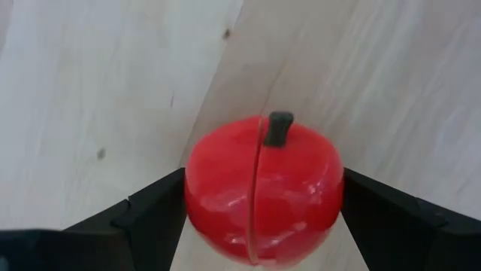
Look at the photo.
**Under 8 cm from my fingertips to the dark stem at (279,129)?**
Yes

